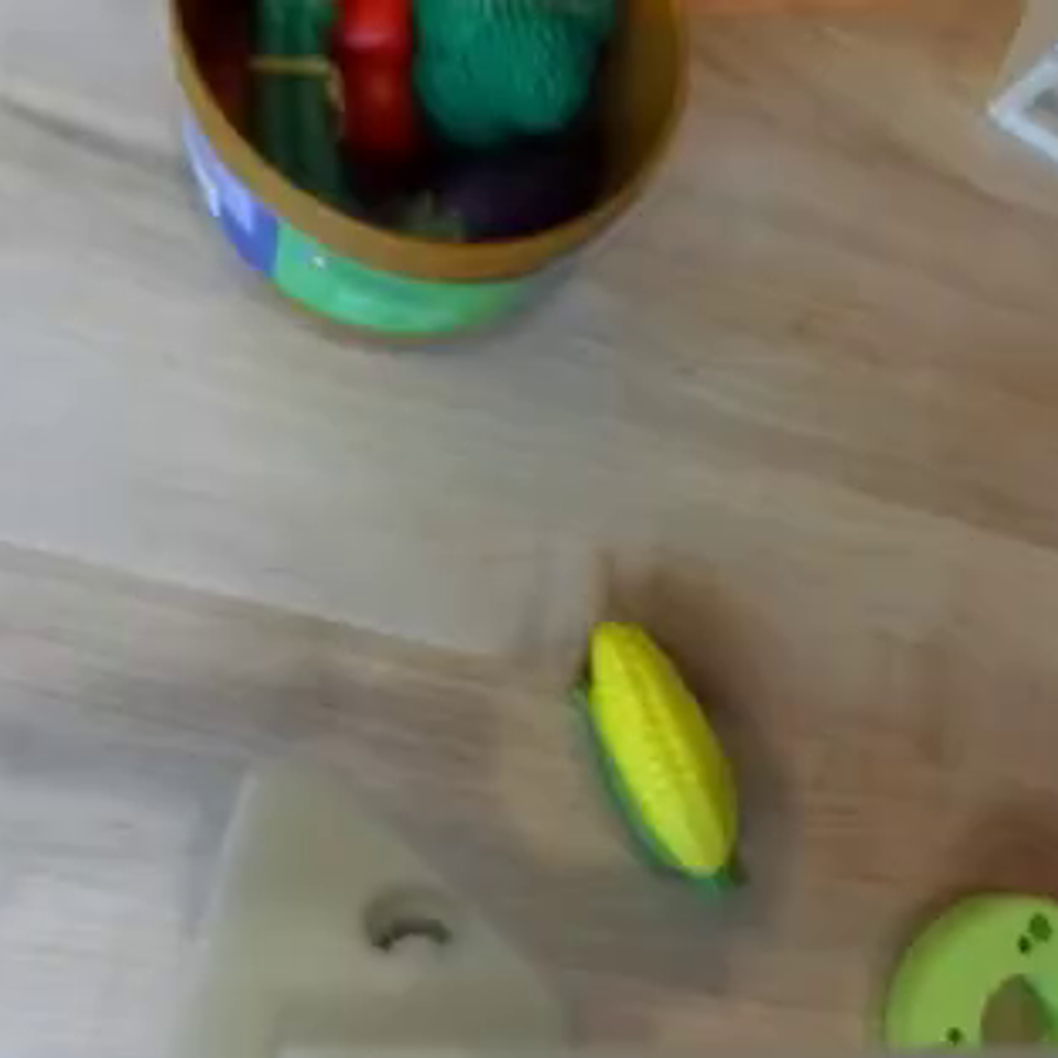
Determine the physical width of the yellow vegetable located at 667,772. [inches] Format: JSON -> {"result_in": 1.4}
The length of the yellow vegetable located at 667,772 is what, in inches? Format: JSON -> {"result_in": 3.5}
